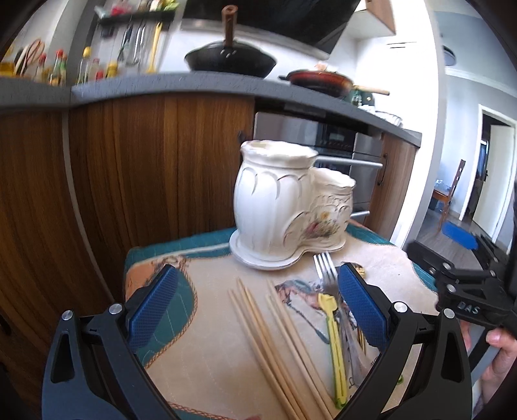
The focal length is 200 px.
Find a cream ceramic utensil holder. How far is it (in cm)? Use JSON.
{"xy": [291, 207], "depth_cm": 20.2}
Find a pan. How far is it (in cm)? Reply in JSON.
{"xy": [228, 56], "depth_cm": 49.4}
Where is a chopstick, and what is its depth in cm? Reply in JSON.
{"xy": [273, 382], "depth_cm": 12.0}
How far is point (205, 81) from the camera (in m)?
0.348
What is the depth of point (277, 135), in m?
0.503
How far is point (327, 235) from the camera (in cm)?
26.1
